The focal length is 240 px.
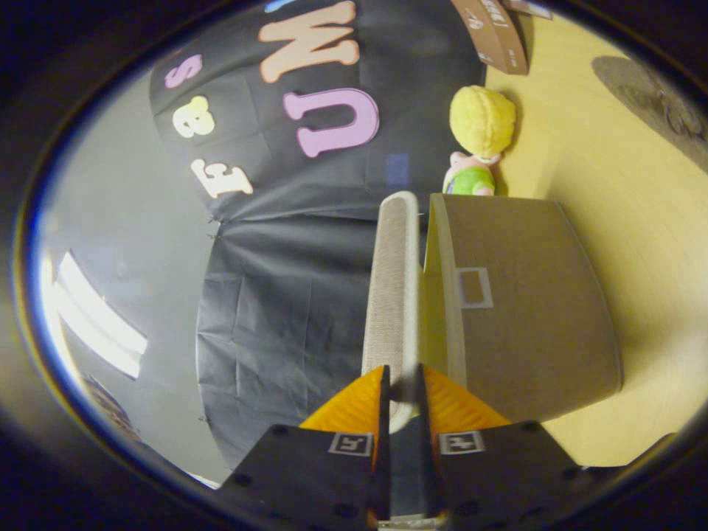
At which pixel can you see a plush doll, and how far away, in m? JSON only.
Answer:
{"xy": [481, 139], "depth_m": 0.323}

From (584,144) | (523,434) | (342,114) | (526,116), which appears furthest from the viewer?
(342,114)

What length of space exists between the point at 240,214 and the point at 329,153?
27.27 inches

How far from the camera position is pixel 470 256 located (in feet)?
0.65

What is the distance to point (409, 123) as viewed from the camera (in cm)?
63.3

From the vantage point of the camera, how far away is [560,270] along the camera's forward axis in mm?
169

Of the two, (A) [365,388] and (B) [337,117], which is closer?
(A) [365,388]

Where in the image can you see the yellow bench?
(636, 221)

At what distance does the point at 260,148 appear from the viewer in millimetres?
820

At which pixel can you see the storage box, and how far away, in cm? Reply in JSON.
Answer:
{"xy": [526, 310], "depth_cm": 15.5}

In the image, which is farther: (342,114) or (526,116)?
(342,114)

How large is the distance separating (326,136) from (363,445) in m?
0.90

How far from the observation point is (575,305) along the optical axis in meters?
0.14

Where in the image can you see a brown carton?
(496, 32)

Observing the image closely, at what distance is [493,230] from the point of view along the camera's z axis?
20.9 centimetres

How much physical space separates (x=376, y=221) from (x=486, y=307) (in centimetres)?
85.9

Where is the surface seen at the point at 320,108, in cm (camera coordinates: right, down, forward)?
(-14.6, -58.5, 63.5)

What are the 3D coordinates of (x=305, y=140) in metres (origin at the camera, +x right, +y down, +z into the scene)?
(-0.202, -0.517, 0.767)

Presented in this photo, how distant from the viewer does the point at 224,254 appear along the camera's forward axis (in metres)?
1.20

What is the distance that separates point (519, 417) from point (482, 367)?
0.183 feet

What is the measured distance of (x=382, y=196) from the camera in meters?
0.95
